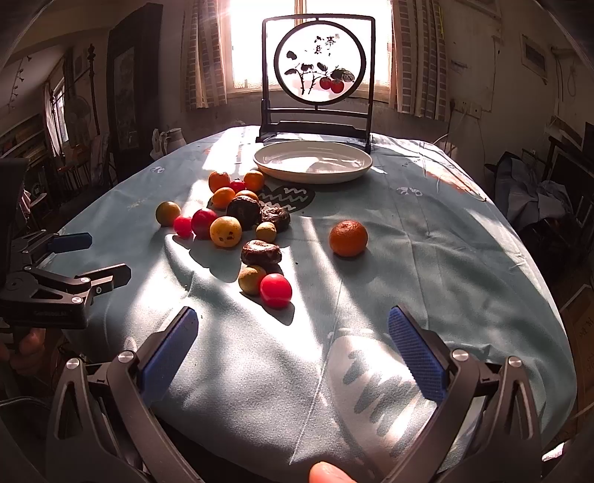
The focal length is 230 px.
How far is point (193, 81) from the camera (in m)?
1.019
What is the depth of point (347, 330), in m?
0.178
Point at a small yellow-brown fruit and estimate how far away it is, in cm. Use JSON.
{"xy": [250, 275], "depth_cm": 21.2}
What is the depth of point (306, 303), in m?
0.205
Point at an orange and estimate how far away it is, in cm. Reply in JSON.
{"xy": [347, 239], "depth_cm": 24.8}
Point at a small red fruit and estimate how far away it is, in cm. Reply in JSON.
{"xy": [203, 219], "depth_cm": 28.1}
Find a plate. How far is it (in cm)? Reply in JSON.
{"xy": [296, 161], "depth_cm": 51.1}
